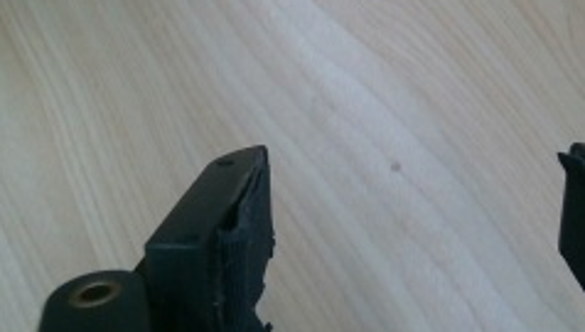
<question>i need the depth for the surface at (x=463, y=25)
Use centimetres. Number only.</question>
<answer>23.0</answer>
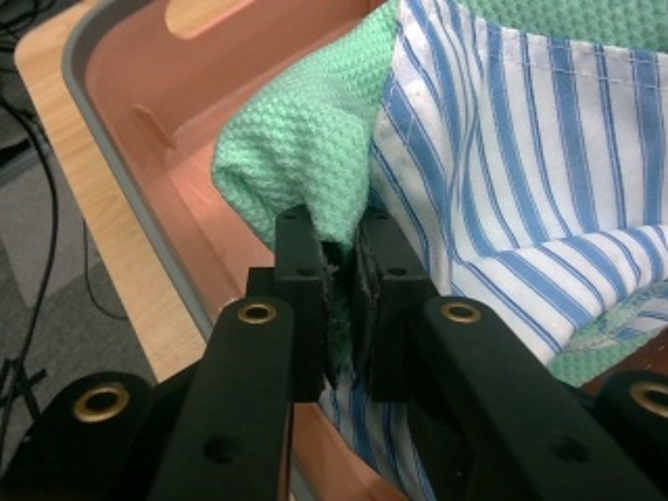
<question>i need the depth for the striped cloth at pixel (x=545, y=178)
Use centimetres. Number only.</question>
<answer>11.6</answer>
